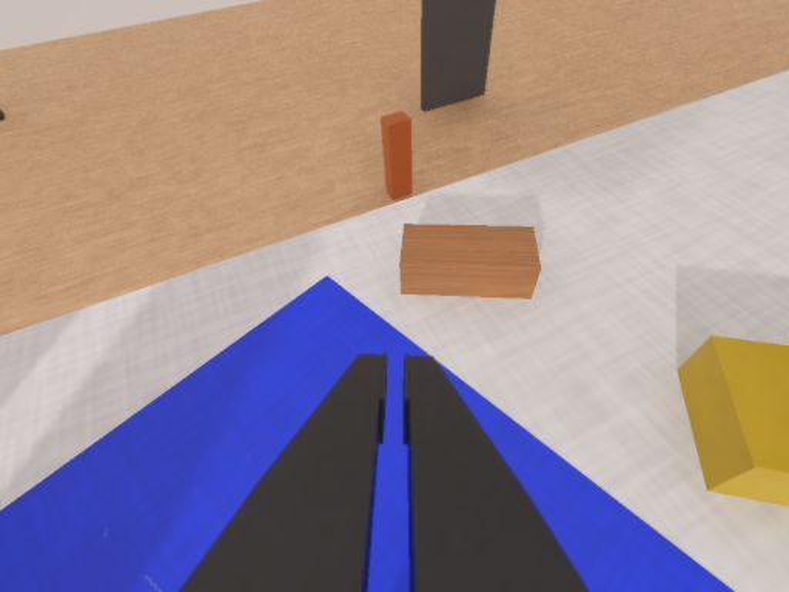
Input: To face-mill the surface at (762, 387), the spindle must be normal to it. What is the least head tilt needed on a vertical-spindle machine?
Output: about 0 deg
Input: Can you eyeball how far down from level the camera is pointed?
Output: about 51 deg
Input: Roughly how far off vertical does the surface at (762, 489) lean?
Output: about 0 deg
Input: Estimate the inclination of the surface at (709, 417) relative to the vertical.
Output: about 0 deg
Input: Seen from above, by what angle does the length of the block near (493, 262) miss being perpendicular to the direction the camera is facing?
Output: about 5 deg
